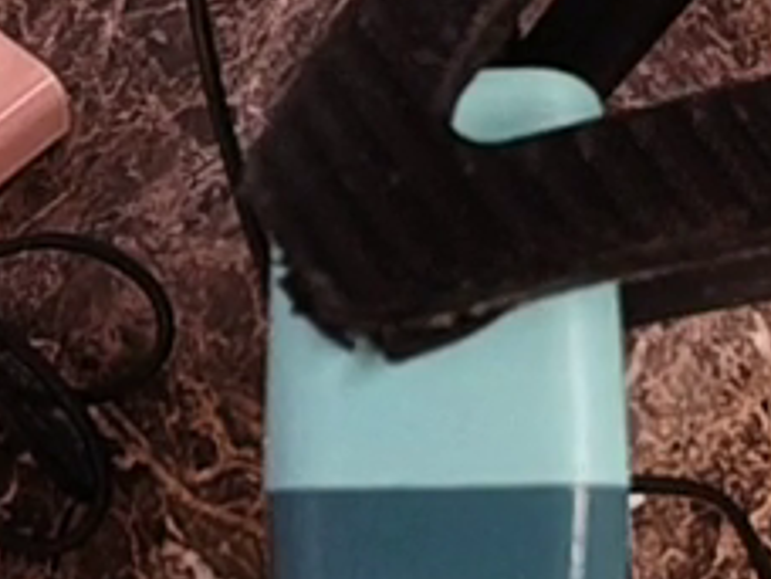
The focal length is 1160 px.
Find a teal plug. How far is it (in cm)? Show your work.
Location: (448, 482)
Edge pixels: (268, 468), (627, 468)
Span in the image = 627 - 268 = 359 px
Actual span ≈ 2.6 cm
Depth = focal length · actual span / span in the image = 1160 · 2.6 / 359 = 8.4 cm
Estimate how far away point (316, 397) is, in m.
0.082
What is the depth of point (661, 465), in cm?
29.2
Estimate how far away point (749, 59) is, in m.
0.362
